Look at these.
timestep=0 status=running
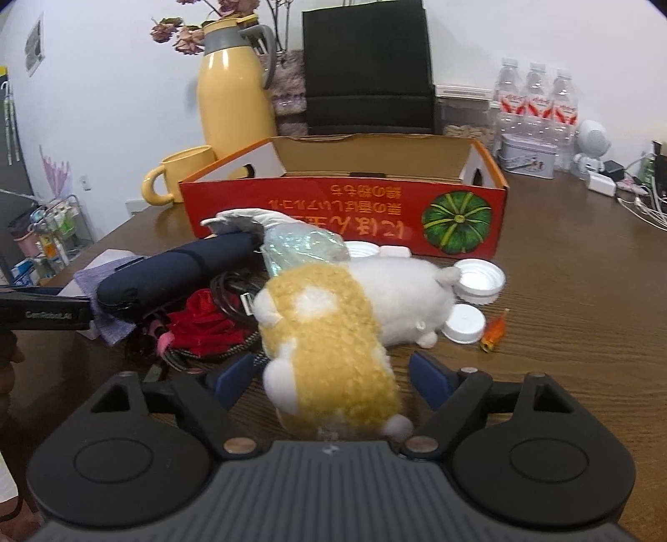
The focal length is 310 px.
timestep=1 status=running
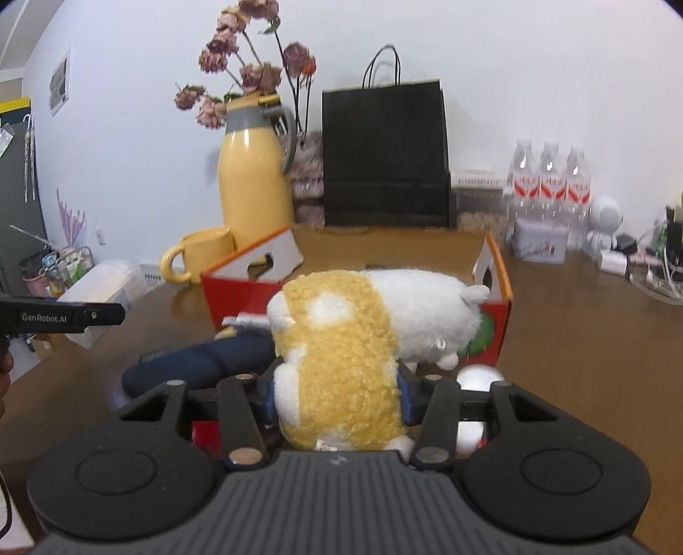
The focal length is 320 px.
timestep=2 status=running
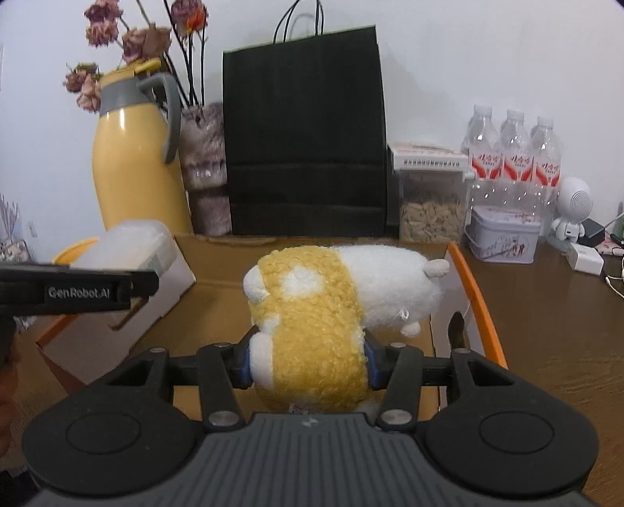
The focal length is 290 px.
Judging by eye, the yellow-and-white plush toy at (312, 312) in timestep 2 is 12 cm from the camera.
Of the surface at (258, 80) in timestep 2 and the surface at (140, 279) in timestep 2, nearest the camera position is the surface at (140, 279) in timestep 2.
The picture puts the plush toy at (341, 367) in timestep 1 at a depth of 11 cm.
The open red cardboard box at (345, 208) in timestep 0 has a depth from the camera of 27 cm.
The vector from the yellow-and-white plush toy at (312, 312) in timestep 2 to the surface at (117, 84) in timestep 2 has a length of 41 cm.
